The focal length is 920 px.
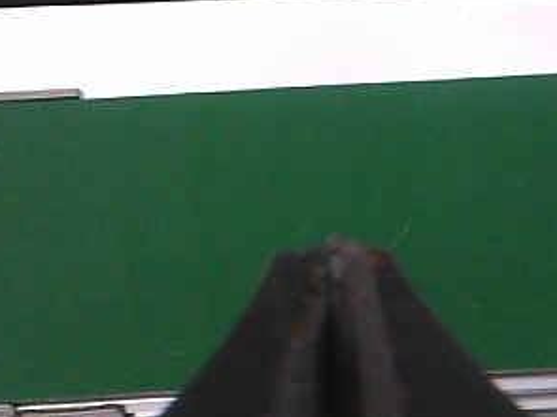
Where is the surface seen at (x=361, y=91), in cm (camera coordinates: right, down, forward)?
(3.7, -5.2, 40.8)

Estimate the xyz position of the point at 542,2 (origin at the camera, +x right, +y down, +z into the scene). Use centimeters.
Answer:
(16.4, -12.7, 55.9)

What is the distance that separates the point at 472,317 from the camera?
0.327 m

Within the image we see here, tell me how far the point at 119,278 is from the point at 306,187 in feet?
0.264

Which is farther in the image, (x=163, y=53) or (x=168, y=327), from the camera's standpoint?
(x=163, y=53)

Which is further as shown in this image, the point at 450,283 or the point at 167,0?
the point at 167,0

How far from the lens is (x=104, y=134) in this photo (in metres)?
0.398

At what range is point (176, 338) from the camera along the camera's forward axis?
32.9 cm

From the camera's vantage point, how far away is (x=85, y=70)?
1.748ft

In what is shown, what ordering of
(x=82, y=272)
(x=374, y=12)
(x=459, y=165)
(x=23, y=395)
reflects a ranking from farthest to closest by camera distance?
1. (x=374, y=12)
2. (x=459, y=165)
3. (x=82, y=272)
4. (x=23, y=395)

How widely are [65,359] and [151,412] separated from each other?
3.6cm

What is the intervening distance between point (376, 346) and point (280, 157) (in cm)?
29.4

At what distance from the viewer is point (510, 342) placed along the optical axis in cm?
32.0

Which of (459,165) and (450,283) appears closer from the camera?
(450,283)

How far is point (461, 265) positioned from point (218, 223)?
94mm

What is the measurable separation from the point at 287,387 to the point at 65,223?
0.295 meters

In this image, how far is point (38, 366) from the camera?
1.064 ft

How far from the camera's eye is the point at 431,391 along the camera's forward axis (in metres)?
0.083

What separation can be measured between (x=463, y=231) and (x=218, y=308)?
0.097 metres

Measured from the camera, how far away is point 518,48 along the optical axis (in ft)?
1.739

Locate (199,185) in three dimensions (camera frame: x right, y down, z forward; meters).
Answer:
(-0.032, -0.009, 0.376)

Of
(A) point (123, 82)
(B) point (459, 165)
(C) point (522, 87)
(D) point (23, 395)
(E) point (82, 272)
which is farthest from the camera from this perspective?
(A) point (123, 82)

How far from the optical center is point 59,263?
1.160 ft
